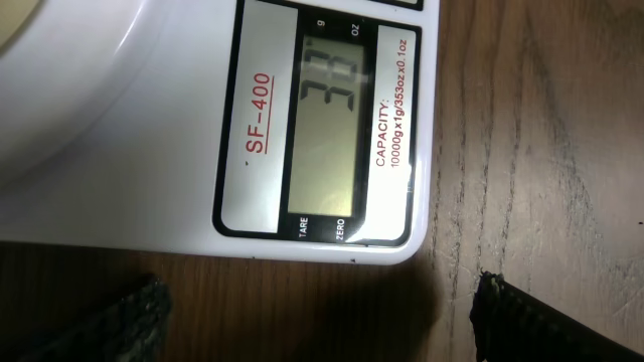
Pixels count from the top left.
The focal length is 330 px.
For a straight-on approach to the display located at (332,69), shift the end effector 0.003 metres right and 0.059 metres up.
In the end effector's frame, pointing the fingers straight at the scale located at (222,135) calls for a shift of 0.027 metres left and 0.044 metres up.
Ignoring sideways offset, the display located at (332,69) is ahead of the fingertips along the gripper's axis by 0.031 metres.
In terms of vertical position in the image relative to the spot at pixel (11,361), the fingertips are further up.
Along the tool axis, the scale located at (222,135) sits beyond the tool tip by 0.015 metres.
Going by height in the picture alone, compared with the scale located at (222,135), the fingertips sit lower.
